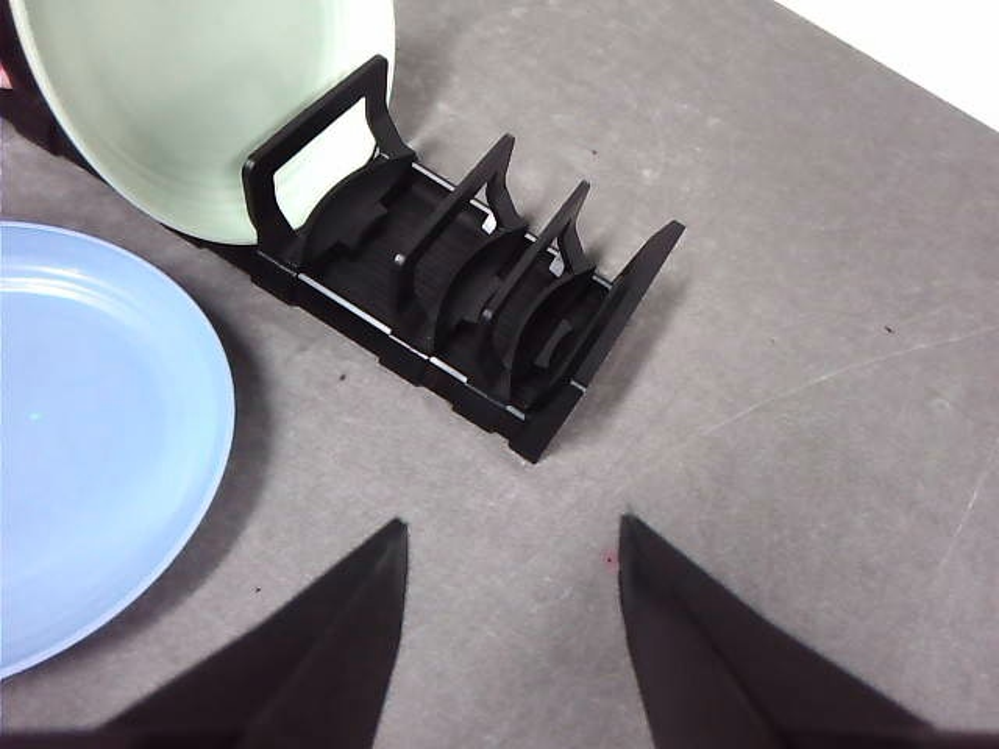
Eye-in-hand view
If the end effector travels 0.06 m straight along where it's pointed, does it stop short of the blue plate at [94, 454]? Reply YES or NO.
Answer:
YES
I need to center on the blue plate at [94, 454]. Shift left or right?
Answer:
left
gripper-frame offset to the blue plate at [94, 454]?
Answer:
left by 0.175 m; down by 0.067 m; forward by 0.159 m
